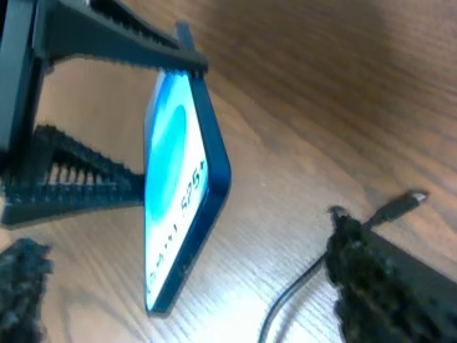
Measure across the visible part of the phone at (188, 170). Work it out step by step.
True size ≈ 8.1 cm
Endpoints: (188, 75), (188, 273)
Size in pixels = 273 − 75 = 198 px
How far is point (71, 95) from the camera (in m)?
0.447
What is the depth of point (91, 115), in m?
0.420
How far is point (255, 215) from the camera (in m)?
0.298
